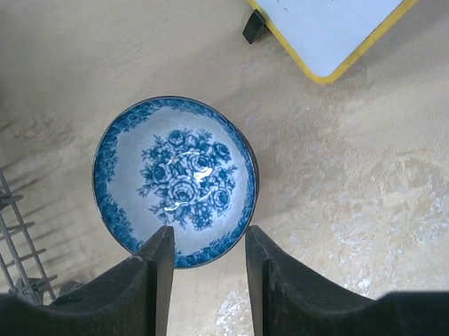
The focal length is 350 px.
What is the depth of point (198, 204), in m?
0.280
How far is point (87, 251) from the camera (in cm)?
37.8
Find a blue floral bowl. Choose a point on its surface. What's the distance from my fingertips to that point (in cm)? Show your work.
Where the fingertips would meet: at (209, 232), depth ≈ 15.0 cm
Blue floral bowl: at (175, 166), depth ≈ 28.1 cm
Forward = object depth − fingertip depth = 28.1 − 15.0 = 13.1 cm
Right of the fingertips ≈ -2.8 cm
Down from the fingertips ≈ -3.9 cm
Total distance = √(forward² + right² + down²) = √(13.1² + (-2.8)² + (-3.9)²) = 14.0 cm
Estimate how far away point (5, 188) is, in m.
0.372
